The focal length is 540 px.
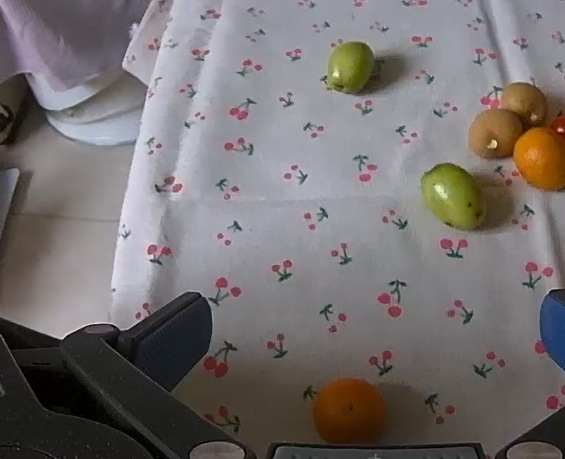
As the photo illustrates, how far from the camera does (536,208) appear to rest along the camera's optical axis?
0.842 feet

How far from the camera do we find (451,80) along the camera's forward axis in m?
0.312

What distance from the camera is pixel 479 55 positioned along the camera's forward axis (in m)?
0.317

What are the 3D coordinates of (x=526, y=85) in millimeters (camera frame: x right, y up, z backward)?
(134, 79, -271)

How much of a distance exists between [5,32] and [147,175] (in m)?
0.485

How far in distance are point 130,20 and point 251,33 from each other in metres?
0.330

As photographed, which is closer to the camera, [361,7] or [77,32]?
[361,7]

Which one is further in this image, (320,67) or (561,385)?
(320,67)

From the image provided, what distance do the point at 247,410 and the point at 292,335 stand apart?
0.041 metres

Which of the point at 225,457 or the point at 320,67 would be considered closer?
the point at 225,457

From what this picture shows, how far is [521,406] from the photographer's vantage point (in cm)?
21.1

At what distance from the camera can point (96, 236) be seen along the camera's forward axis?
0.717 metres

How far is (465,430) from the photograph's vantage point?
0.212 metres

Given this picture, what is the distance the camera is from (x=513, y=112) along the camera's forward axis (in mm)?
265

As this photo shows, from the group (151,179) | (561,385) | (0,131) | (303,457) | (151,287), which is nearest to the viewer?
(303,457)

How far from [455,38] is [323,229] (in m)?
0.164

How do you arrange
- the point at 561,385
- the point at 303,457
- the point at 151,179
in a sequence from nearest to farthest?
1. the point at 303,457
2. the point at 561,385
3. the point at 151,179

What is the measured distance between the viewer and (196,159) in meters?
0.313

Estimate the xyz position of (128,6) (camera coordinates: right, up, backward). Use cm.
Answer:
(-19.8, 26.3, -60.6)

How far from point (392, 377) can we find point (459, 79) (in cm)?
18.7

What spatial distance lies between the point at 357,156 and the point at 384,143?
0.018 metres

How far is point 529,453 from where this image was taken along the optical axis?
0.060 m

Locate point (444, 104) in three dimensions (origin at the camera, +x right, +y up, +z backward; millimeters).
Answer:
(96, 74, -305)
